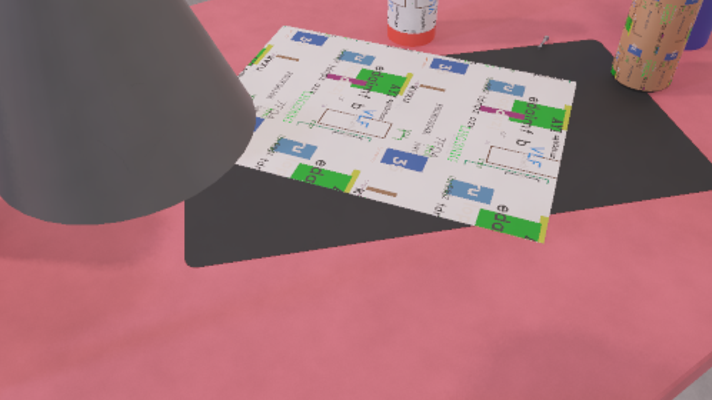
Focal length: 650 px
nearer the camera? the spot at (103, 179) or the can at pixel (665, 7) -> spot at (103, 179)
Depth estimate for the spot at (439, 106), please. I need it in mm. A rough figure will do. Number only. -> 562
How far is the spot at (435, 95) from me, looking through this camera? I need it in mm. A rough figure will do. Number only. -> 574
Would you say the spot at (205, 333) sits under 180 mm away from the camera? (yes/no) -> No
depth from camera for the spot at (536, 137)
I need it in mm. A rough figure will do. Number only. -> 531
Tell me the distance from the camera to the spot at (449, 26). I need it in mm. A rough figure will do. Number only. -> 662
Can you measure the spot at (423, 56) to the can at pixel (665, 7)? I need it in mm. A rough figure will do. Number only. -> 214
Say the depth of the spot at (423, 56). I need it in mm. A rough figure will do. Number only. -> 620
